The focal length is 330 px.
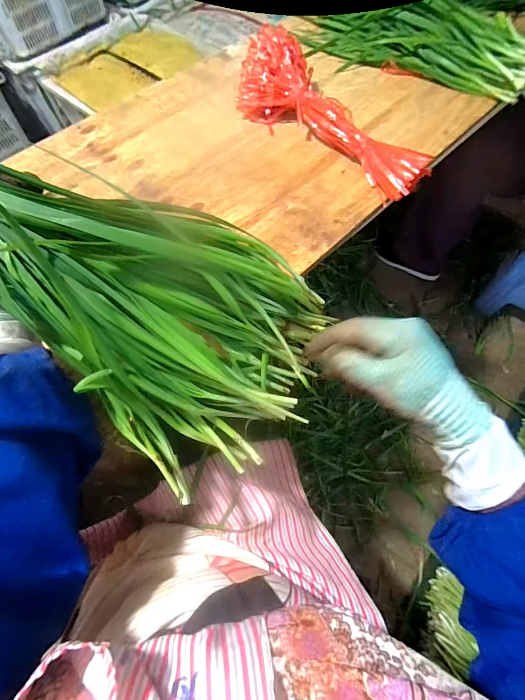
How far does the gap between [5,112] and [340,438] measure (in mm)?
1590

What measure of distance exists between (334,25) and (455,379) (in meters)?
0.757

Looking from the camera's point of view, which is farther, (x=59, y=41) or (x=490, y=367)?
(x=59, y=41)

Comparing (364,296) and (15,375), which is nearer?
(15,375)

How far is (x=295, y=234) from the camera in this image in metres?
0.410

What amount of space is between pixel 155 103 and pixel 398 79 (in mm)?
407

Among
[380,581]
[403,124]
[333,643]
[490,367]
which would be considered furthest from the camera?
[490,367]

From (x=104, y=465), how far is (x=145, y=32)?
1443 millimetres

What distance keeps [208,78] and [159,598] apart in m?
0.736

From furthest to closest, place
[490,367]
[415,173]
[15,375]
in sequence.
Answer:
[490,367]
[415,173]
[15,375]

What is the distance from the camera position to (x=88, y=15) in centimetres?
122.1

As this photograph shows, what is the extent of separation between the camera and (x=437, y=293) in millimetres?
1114

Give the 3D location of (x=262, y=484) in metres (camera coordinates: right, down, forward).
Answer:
(0.000, 0.181, 0.447)

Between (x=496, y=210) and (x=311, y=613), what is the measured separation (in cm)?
129.6

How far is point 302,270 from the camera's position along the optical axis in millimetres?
386

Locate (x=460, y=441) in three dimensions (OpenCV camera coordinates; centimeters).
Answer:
(14.8, 6.9, 24.9)

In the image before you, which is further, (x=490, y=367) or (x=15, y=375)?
(x=490, y=367)

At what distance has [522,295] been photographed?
3.228 feet

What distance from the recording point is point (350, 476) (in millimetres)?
851

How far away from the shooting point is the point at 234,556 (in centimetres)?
35.0

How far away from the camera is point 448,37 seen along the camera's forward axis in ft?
1.751

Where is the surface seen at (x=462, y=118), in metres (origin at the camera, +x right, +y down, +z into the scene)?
(0.308, -0.356, 0.511)

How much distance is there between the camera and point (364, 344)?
0.264m
